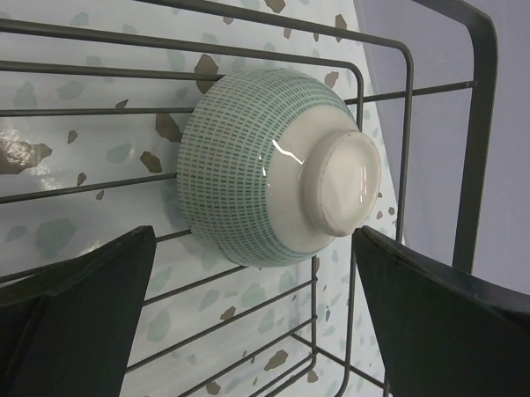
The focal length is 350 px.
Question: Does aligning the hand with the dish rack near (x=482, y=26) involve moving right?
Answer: Yes

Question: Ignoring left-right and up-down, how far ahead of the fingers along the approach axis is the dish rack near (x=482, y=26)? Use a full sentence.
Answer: Moving straight along its axis, the tool tip reaches the level of the dish rack near (x=482, y=26) after 0.07 m.

